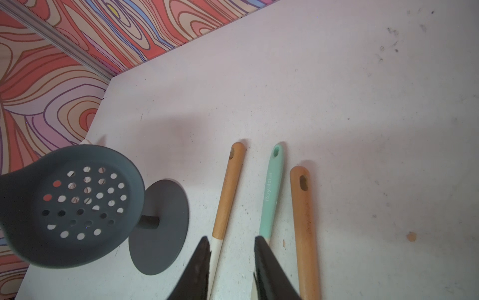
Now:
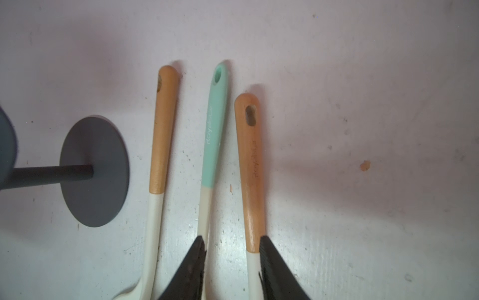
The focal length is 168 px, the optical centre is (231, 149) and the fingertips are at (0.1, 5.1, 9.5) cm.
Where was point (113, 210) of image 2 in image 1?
[169, 259]
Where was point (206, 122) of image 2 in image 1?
[266, 184]
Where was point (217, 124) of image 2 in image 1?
[275, 187]
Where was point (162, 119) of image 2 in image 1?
[230, 178]
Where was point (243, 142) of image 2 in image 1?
[297, 202]
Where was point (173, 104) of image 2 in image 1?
[239, 168]
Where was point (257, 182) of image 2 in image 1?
[310, 239]
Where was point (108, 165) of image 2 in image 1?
[172, 219]
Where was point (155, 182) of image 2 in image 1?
[219, 228]
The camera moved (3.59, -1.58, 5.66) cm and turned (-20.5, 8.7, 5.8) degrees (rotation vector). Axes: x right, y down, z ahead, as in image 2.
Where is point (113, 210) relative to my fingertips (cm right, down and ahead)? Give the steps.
Same point in image 1: (169, 259)
Lens distortion: small
With the camera's turn undone = (169, 259) rotated by (20.5, -8.7, -5.8) degrees = (158, 197)
Parallax in x = 158 - 113 = 45 px
Pixels from centre = 158 - 231 = -73 px
Depth = (focal length · move right - pixels from centre · move ahead) / parallax = (168 · 3.59 - (-73) · 5.66) / 45 = (603.12 - (-413.18)) / 45 = 1016.3 / 45 = 22.6 cm
Right of the camera ≈ -15.8 cm
Down from the camera ≈ 7.7 cm
Offset = (right, down, depth) - fingertips = (-15.8, 7.7, 22.6) - (0.1, 5.1, 9.5) = (-15.9, 2.6, 13.1) cm
Is that point where the fingertips would close? no
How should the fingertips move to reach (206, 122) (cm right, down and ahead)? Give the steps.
Same point in image 1: (266, 184)
Lens distortion: small
With the camera's turn undone = (266, 184) rotated by (20.5, -8.7, -5.8) degrees = (240, 121)
Parallax in x = 240 - 206 = 34 px
Pixels from centre = 240 - 231 = 9 px
Depth = (focal length · move right - pixels from centre · move ahead) / parallax = (168 · 3.59 - 9 · 5.66) / 34 = (603.12 - 50.94) / 34 = 552.18 / 34 = 16.2 cm
Right of the camera ≈ -2.4 cm
Down from the camera ≈ -2.4 cm
Offset = (right, down, depth) - fingertips = (-2.4, -2.4, 16.2) - (0.1, 5.1, 9.5) = (-2.5, -7.5, 6.7) cm
Is that point where the fingertips would close? no
